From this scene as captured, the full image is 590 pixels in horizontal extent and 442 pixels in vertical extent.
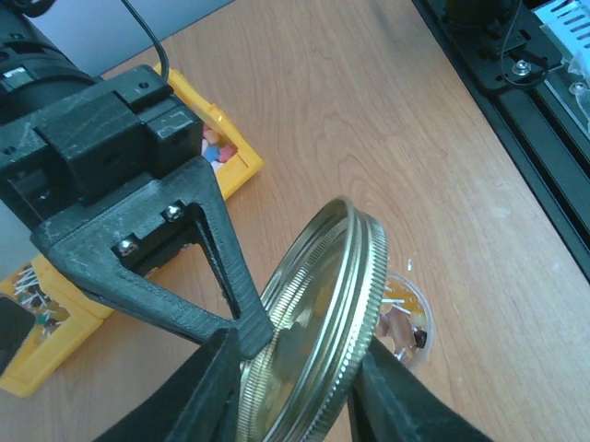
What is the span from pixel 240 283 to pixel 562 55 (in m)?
0.379

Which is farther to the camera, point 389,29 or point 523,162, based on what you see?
point 389,29

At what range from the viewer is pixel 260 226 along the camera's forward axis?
15.22 inches

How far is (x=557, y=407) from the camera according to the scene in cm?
24.7

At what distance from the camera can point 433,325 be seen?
0.951ft

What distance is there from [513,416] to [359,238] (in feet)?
0.809

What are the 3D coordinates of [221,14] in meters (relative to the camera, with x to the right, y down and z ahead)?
(-0.106, -0.319, 0.546)

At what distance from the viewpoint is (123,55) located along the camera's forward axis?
65.1 cm

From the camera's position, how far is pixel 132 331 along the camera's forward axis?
0.397 meters

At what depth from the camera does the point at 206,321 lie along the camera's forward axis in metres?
0.132

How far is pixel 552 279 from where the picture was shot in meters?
0.274

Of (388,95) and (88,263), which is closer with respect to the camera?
(88,263)

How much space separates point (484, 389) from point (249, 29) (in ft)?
1.677

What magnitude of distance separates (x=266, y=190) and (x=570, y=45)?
0.323m

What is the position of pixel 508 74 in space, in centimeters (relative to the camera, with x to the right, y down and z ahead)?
(20.6, -14.1, 33.8)

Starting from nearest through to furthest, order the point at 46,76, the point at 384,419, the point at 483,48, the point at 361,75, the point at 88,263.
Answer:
the point at 384,419
the point at 88,263
the point at 46,76
the point at 483,48
the point at 361,75

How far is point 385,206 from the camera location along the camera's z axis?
34.4 cm
